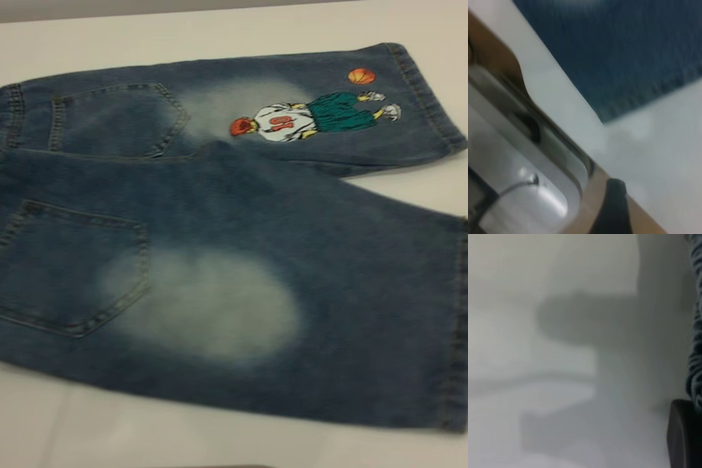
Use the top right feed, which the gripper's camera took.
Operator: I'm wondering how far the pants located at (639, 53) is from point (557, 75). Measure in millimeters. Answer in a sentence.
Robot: The distance from point (557, 75) to the pants located at (639, 53) is 95 millimeters.
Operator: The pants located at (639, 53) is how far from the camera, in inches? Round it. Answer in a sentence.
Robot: Measured from the camera, the pants located at (639, 53) is 13 inches away.
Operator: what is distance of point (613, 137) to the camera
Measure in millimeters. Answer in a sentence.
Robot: In camera coordinates, point (613, 137) has a depth of 339 millimeters.
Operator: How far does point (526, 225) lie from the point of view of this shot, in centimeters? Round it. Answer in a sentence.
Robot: The distance from the camera to point (526, 225) is 59 centimeters.
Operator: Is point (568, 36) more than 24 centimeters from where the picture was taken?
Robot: Yes.
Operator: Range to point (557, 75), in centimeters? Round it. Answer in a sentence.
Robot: From the lens, point (557, 75) is about 34 centimeters away.
